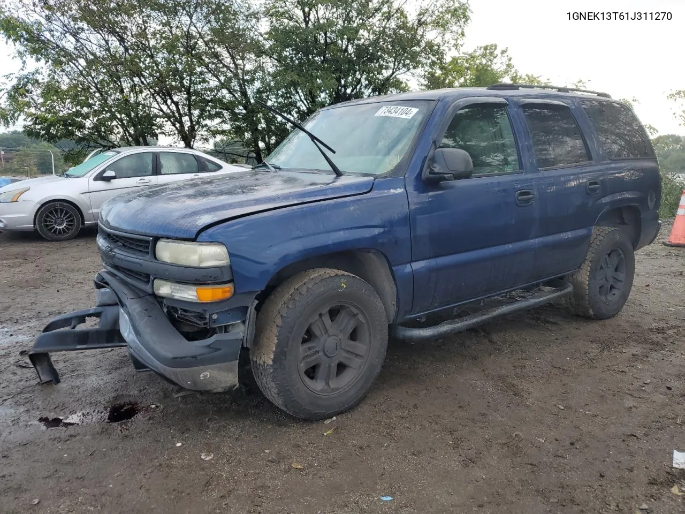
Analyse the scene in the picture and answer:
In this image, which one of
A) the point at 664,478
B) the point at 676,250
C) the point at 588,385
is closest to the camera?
the point at 664,478

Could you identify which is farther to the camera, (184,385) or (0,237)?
(0,237)

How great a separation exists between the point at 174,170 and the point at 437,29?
1135 centimetres

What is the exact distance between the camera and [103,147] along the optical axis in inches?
568

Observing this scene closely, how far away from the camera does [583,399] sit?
3.34 meters

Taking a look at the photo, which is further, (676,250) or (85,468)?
(676,250)

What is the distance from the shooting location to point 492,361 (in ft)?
12.9

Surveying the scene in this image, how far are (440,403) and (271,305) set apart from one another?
123 centimetres

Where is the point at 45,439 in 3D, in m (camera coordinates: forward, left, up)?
(2.86, 1.58, -0.97)

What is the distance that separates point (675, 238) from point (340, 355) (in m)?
7.83

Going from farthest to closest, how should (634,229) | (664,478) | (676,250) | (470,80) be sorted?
(470,80) > (676,250) > (634,229) > (664,478)

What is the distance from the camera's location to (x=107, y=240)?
3197 mm

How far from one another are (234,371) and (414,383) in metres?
1.31

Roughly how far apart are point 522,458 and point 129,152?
28.3ft

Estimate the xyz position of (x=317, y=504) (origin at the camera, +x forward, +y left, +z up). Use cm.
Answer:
(234, 11, -107)

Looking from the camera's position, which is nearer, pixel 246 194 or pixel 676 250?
pixel 246 194

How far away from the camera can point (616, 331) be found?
4.58 m

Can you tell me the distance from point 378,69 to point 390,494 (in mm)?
15635

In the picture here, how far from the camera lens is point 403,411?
10.3ft

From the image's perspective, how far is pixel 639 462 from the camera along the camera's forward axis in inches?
104

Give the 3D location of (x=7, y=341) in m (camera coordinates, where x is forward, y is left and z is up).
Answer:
(4.30, 2.68, -0.68)

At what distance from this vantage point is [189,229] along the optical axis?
8.50 feet

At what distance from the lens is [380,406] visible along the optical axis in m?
3.20
